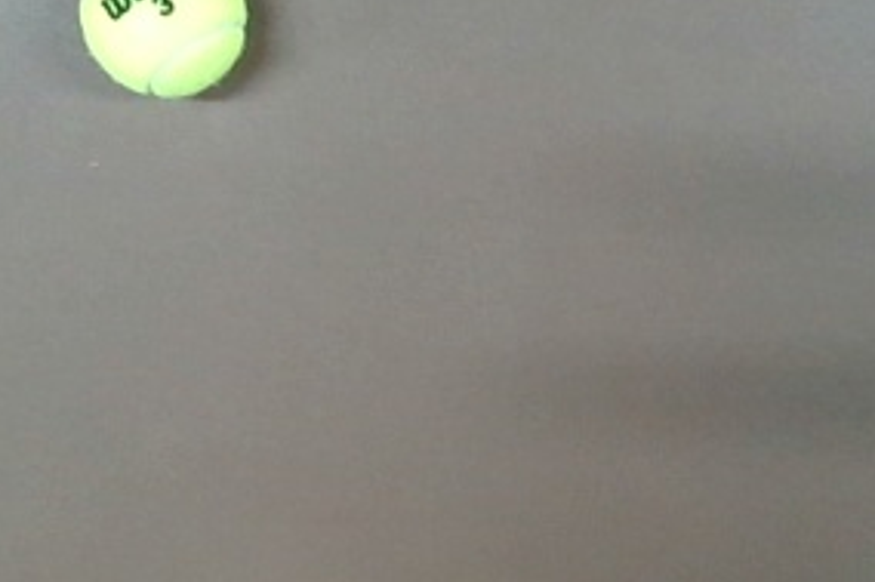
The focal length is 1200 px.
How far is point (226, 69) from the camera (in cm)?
51.6
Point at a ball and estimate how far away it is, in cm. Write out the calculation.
Position in the image: (161, 10)
Edge pixels: (81, 15), (244, 15)
Apparent size = 244 - 81 = 163 px
Actual size ≈ 6.7 cm
Distance from the camera = focal length · actual size / apparent size = 1200 · 6.7 / 163 = 49.3 cm
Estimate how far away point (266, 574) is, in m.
0.606
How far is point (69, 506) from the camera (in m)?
0.597
